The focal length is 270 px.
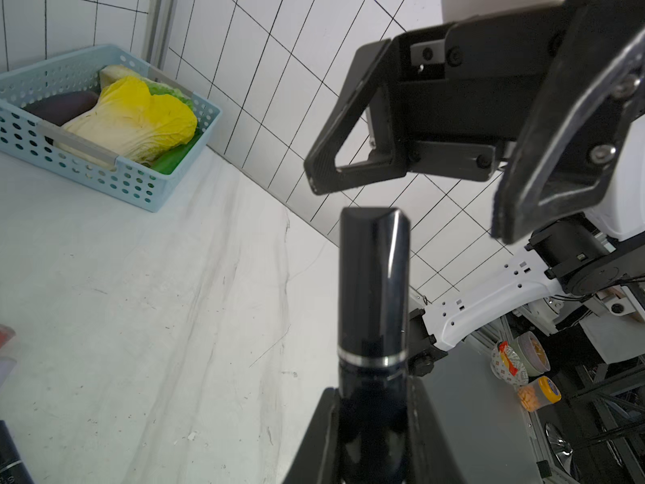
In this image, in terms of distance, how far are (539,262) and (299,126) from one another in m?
0.539

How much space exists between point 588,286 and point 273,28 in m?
0.677

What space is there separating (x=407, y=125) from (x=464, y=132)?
0.033 meters

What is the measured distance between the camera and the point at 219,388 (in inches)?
14.34

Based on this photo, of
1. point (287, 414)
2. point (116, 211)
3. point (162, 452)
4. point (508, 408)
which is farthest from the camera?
point (508, 408)

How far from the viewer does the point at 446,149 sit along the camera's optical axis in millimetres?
140

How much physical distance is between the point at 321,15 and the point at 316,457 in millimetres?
652

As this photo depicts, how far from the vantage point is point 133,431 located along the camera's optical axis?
303 mm

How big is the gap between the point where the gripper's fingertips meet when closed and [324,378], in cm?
38.8

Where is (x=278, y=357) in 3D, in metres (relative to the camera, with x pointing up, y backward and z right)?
(-0.168, -0.430, -0.064)

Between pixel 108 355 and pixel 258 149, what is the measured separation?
506 mm

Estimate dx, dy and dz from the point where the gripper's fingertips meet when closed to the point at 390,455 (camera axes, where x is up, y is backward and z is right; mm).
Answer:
(3, 32, 4)

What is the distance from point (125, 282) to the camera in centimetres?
38.7

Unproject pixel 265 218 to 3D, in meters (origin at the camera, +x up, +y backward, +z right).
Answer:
(0.047, -0.613, -0.119)

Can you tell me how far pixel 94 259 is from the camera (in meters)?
0.386

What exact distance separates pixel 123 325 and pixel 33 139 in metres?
0.254

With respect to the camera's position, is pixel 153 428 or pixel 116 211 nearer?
pixel 153 428

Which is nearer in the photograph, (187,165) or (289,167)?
(187,165)

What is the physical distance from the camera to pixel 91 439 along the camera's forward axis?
0.286m

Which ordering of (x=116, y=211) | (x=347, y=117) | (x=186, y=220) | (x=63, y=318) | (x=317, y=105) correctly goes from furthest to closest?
(x=317, y=105) → (x=186, y=220) → (x=116, y=211) → (x=63, y=318) → (x=347, y=117)

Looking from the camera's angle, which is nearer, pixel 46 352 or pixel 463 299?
pixel 46 352

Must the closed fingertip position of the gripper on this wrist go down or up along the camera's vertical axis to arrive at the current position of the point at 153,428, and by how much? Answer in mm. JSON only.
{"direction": "down", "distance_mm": 134}

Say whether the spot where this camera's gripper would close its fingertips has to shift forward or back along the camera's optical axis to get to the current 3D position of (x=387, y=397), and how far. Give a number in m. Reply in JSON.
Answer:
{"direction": "back", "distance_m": 0.027}

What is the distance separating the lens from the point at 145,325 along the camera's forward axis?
36.8 centimetres

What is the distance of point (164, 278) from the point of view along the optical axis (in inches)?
16.38

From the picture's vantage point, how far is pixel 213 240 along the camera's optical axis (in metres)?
0.503

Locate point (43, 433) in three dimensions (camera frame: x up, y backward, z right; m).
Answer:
(-0.159, -0.275, -0.245)
